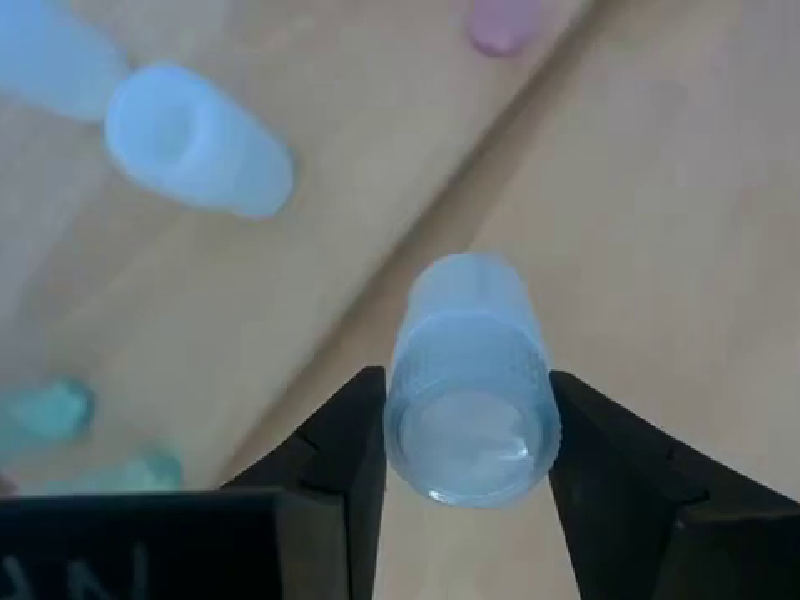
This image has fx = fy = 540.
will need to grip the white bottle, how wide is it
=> 27 mm.
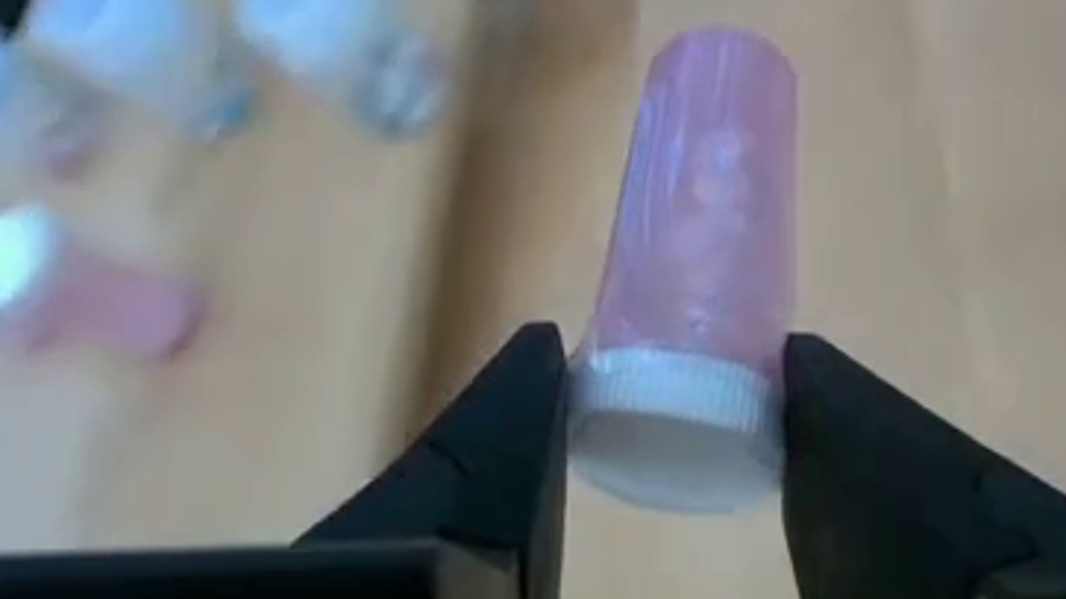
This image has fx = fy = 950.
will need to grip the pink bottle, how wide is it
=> 22 mm.
